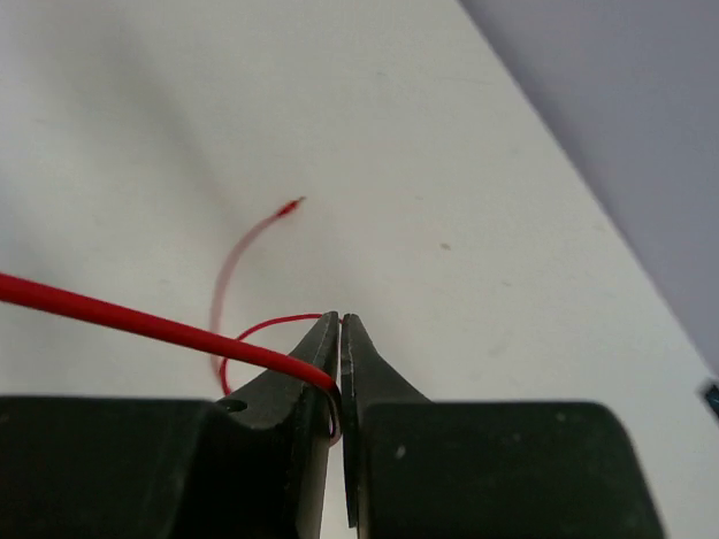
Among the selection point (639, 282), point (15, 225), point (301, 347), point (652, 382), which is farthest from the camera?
point (639, 282)

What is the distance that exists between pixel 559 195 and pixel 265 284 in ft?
1.131

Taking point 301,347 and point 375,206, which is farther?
point 375,206

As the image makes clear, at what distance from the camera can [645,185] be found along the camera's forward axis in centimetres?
49.0

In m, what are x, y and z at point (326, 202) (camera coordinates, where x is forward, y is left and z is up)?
(0.426, 0.032, 0.063)

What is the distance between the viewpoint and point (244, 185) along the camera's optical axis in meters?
0.409

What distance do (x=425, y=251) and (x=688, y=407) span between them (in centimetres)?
32.6

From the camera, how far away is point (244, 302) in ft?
1.230

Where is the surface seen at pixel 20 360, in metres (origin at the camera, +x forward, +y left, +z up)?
(0.317, 0.243, -0.065)

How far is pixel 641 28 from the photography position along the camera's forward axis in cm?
43.5

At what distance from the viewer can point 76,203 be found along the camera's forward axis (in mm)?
363

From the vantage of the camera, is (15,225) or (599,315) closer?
(15,225)

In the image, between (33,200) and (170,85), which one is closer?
(33,200)

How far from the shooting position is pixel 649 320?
48.8cm

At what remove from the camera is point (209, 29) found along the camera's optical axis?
0.453 metres

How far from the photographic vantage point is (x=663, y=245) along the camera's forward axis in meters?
0.498

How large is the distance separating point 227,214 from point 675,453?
19.42 inches

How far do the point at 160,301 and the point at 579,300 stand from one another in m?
0.405

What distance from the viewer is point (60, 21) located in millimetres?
411

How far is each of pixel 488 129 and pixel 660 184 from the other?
0.627ft

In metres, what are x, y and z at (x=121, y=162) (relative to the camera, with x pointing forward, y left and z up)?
(0.384, 0.204, 0.092)

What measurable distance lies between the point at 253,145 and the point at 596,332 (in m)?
0.392

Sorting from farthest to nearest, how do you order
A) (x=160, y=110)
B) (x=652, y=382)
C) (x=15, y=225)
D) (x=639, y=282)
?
(x=639, y=282), (x=652, y=382), (x=160, y=110), (x=15, y=225)
